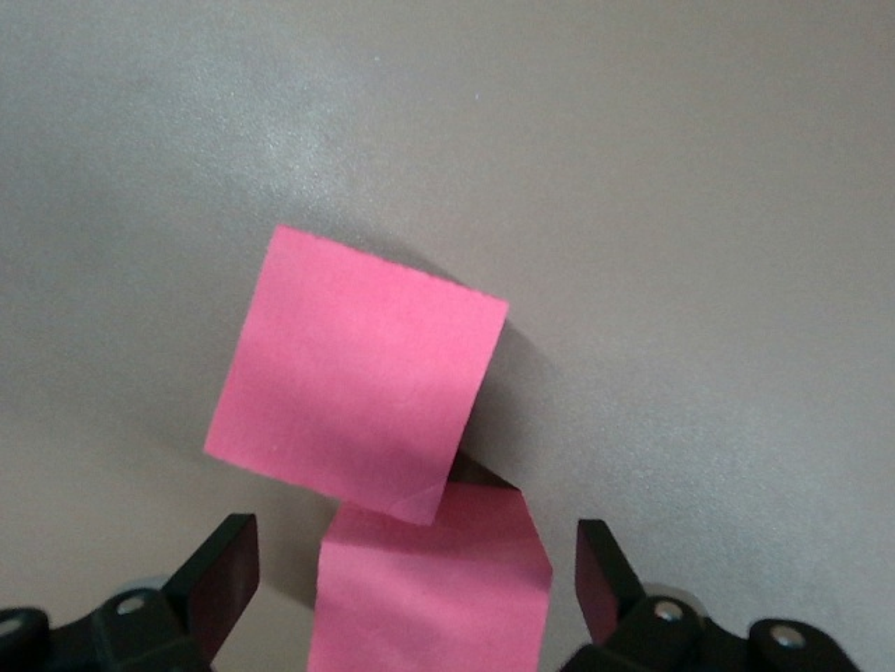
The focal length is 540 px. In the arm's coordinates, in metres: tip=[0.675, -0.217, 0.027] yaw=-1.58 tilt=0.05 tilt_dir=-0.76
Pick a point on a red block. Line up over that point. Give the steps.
Red block: pixel (435, 595)
Going straight down, the gripper lands at: (417, 547)
Gap right in the image ≈ 0.006 m
Gap up in the image ≈ 0.000 m
Image right, in the arm's axes = (cos(yaw), sin(yaw)) = (cos(-1.58), sin(-1.58)) = (-0.009, -1.000)
Image up, in the arm's axes = (-sin(yaw), cos(yaw)) = (1.000, -0.009)
Move = gap right × image right + gap up × image up = 0.006 × (-0.009, -1.000) + 0.000 × (1.000, -0.009) = (0.000, -0.006) m
New position = tip + move = (0.675, -0.217) + (0.000, -0.006) = (0.675, -0.223) m
Length of the move = √(0.000² + (-0.006)²) = 0.006 m
Already lined up (within 0.02 m)? 0.006 < 0.02, so yes
